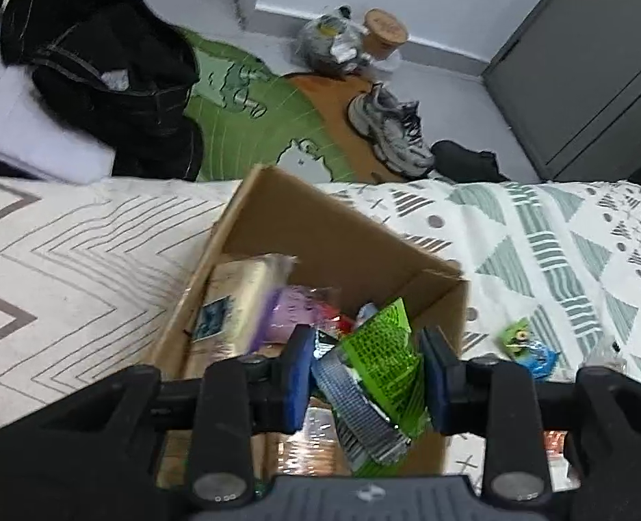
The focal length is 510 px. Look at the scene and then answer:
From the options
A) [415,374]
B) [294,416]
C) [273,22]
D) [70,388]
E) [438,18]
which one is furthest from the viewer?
[438,18]

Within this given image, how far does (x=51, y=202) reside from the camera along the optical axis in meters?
0.305

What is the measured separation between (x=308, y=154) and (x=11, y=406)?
926 mm

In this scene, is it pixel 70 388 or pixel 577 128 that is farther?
pixel 577 128

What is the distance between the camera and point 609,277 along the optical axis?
53.8 centimetres

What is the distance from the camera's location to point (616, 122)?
1257 millimetres

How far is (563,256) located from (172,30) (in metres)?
0.817

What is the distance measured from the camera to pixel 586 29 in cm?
130.5

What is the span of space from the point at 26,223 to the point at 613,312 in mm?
570

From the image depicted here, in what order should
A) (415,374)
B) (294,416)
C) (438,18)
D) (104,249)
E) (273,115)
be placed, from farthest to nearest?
(438,18) → (273,115) → (104,249) → (415,374) → (294,416)

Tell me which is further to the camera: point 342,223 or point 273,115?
point 273,115

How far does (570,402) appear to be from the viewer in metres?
0.090

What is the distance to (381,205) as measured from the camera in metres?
0.440

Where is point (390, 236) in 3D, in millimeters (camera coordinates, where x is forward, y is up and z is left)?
(308, 14, -42)

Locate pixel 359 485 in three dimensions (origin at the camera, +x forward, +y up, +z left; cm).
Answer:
(6.3, -3.0, -0.5)

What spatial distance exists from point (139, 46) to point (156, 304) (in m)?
0.676

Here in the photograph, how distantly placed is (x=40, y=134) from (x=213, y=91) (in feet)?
1.566

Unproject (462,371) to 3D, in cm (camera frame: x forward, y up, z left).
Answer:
(10.9, -2.5, -3.1)

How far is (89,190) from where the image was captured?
32.6 centimetres

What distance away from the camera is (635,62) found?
117.7 cm

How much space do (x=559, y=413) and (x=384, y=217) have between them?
1.150ft

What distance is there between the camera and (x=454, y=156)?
4.107 ft
